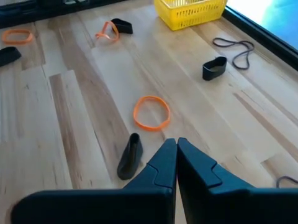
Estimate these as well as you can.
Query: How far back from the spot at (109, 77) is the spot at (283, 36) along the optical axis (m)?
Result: roughly 1.49 meters
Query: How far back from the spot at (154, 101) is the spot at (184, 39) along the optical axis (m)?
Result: roughly 0.10 meters
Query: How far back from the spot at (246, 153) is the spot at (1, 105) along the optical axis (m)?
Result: roughly 0.07 meters
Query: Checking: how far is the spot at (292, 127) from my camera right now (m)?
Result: roughly 0.28 meters
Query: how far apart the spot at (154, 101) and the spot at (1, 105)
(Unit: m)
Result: roughly 0.24 meters
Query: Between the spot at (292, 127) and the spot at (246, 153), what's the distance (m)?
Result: roughly 0.09 meters
